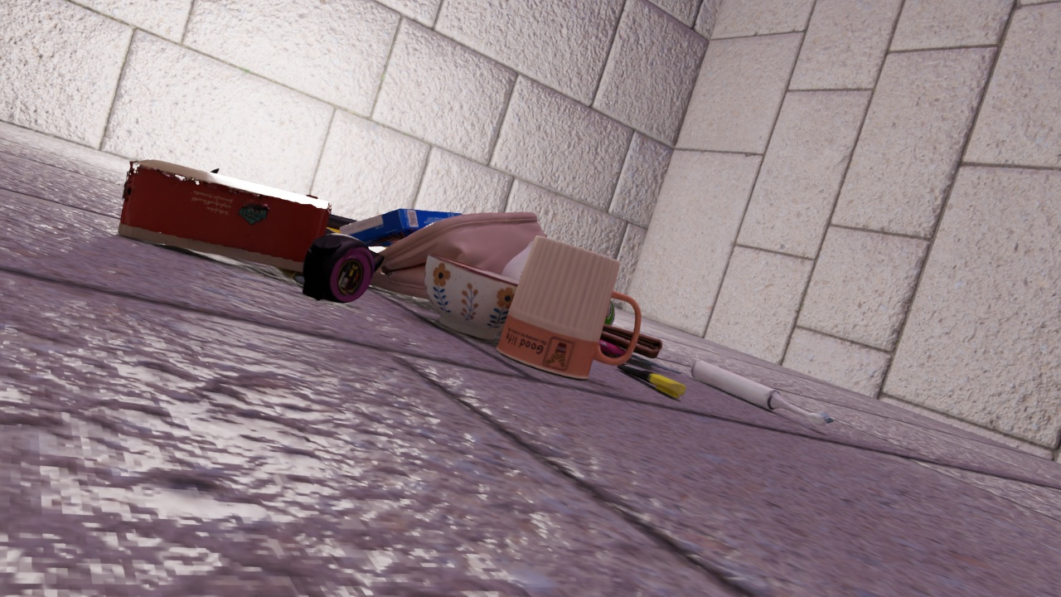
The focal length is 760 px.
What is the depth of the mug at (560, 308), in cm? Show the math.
Edge pixels: (515, 293), (640, 334)
Physical size parallel to the image plane: about 11.4 cm
Apparent size = sqrt((640 - 515)^2 + (334 - 293)^2) = 132 px
Distance = focal length * physical size / apparent size = 760 * 11.4 / 132 = 65.6 cm
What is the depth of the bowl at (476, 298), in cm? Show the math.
Edge pixels: (424, 277), (512, 302)
Physical size parallel to the image plane: about 8.7 cm
Apparent size = sqrt((512 - 424)^2 + (302 - 277)^2) = 91 px
Distance = focal length * physical size / apparent size = 760 * 8.7 / 91 = 72.7 cm
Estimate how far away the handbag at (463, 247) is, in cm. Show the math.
Edge pixels: (371, 283), (541, 227)
Physical size parallel to the image plane: about 21.9 cm
Apparent size = sqrt((541 - 371)^2 + (283 - 227)^2) = 179 px
Distance = focal length * physical size / apparent size = 760 * 21.9 / 179 = 93.0 cm
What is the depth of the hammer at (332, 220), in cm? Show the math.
Edge pixels: (210, 171), (387, 244)
Physical size parallel to the image plane: about 26.7 cm
Apparent size = sqrt((387 - 210)^2 + (244 - 171)^2) = 191 px
Distance = focal length * physical size / apparent size = 760 * 26.7 / 191 = 106.2 cm
